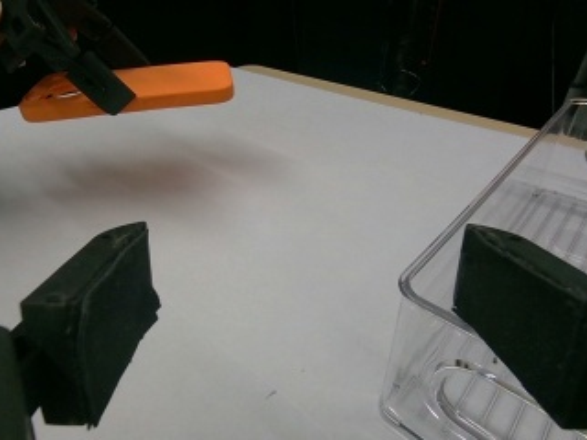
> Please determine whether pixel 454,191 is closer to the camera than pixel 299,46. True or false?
True
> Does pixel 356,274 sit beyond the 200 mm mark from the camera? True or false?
True
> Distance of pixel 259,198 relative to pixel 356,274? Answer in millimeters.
~109 mm
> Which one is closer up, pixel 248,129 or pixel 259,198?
Pixel 259,198
